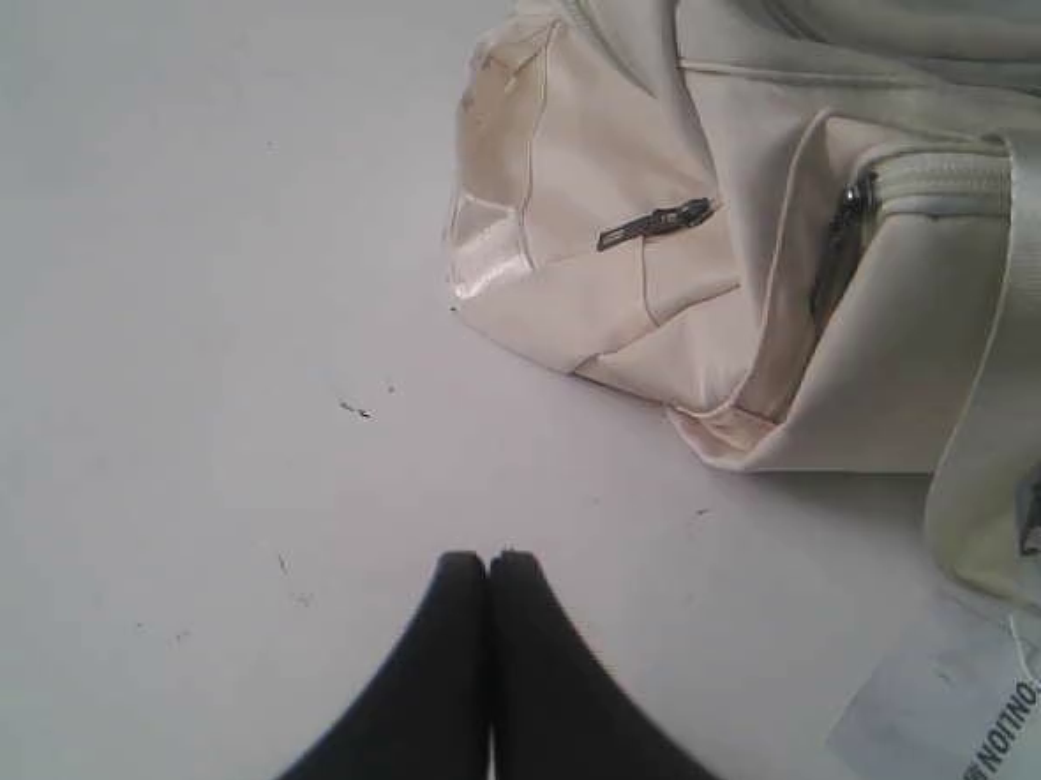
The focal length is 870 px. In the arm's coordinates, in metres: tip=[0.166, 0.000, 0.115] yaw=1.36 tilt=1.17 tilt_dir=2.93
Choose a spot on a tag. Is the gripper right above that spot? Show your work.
Tag: at (953, 724)
Going straight down, the gripper lands: below the picture
Offset right in the picture ≈ 0.124 m
Offset up in the picture ≈ 0.039 m
Picture right, in the arm's axes = (cos(yaw), sin(yaw)) = (cos(1.36), sin(1.36)) = (0.209, 0.978)
Picture up, in the arm's axes = (-sin(yaw), cos(yaw)) = (-0.978, 0.209)
Move = offset right × picture right + offset up × picture up = 0.124 × (0.209, 0.978) + 0.039 × (-0.978, 0.209) = (-0.012, 0.129) m
Goal = tip + move = (0.166, 0.000) + (-0.012, 0.129) = (0.154, 0.129) m
Length of the move = √((-0.012)² + 0.129²) = 0.130 m
Lined up (within 0.02 m)? 0.130 ≥ 0.02, so no
